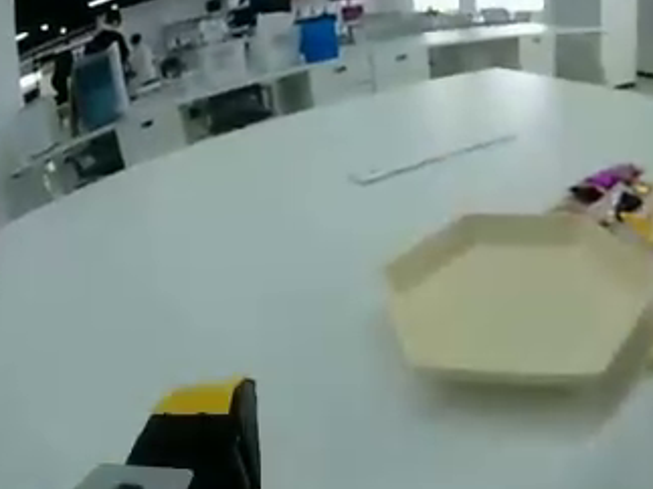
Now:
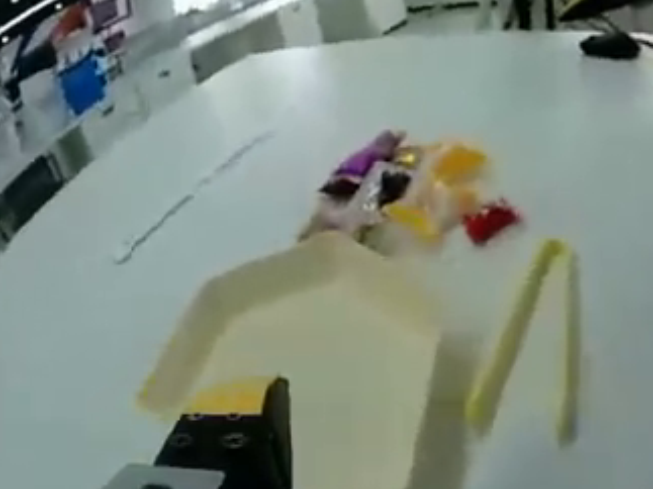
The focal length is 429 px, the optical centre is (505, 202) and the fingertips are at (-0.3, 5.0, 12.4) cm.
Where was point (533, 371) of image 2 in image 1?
out of view
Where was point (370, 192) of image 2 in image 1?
[612, 201]
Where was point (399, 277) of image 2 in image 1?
[630, 256]
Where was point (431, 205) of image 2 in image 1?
out of view
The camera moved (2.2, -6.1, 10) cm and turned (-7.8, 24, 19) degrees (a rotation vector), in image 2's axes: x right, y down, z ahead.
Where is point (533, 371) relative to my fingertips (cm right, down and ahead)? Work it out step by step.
Match in image 1: out of view, so can't triangulate
Estimated depth ≈ 23.0 cm
Right of the camera ≈ 1.6 cm
Down from the camera ≈ 9.6 cm
From the fingertips = (right, down, depth) - fingertips = (1.6, 9.6, 23.0) - (-0.3, 5.0, 12.4) = (1.9, 4.6, 10.6) cm
Is that point where the fingertips would close? no
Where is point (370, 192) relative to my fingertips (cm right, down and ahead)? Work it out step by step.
Match in image 1: (612, 201)
Lens distortion: small
With the camera's turn undone = (612, 201) rotated by (7.8, -24, -19) degrees = (417, 138)
Disparity in y = 138 - 192 = -54 px
Pixels from centre = 138 - 202 = -64 px
Depth = (focal length · move down - pixels from centre · move ahead) / disparity = (429 · (-6.1) - (-64) · 10) / (-54) = (-2616.9 - (-640)) / (-54) = -1976.9 / (-54) = 36.6 cm
Right of the camera ≈ -11.9 cm
Down from the camera ≈ -0.8 cm
From the fingertips = (right, down, depth) - fingertips = (-11.9, -0.8, 36.6) - (-0.3, 5.0, 12.4) = (-11.6, -5.8, 24.2) cm
Is that point where the fingertips would close? no
